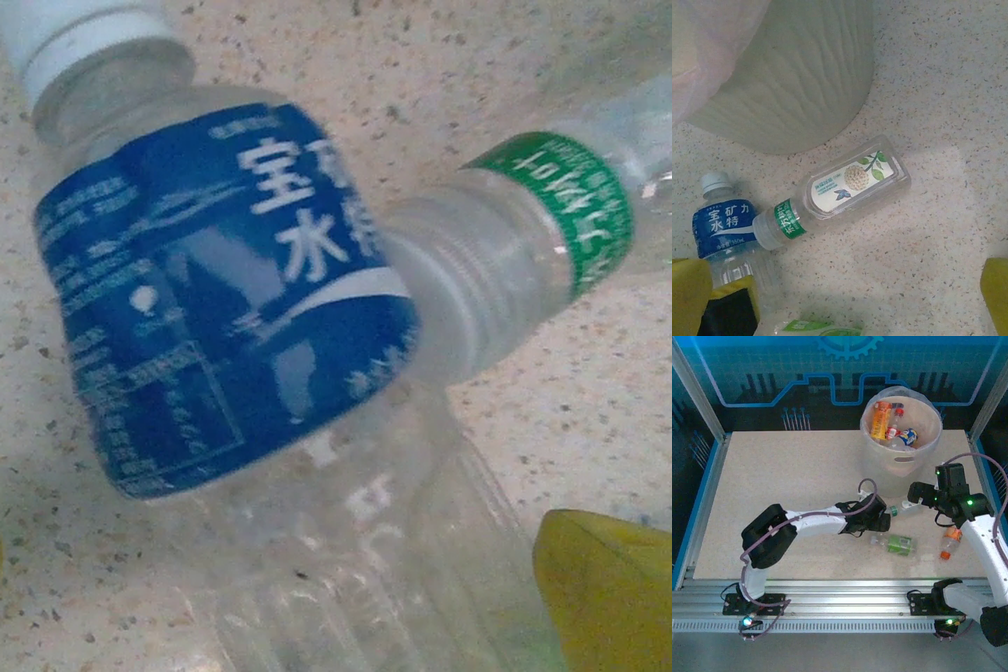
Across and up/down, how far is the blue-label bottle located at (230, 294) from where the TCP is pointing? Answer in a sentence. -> Shift it 0.5 cm to the left and 4.4 cm up.
